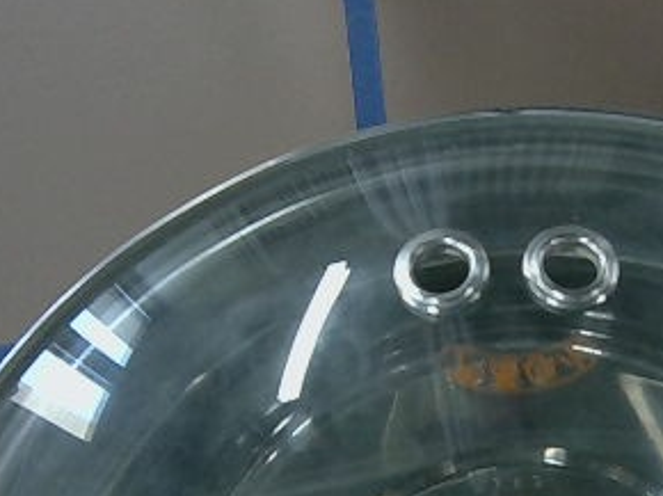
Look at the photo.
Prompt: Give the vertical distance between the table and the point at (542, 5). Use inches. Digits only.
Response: 0.0

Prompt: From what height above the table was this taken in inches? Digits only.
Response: 13.3

